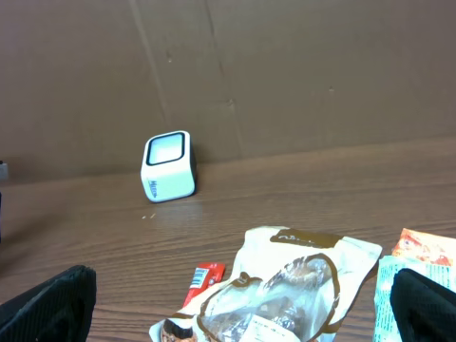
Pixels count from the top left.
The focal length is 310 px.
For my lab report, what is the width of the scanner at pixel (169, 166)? 9.4 cm
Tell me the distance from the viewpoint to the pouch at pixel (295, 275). 30.0 cm
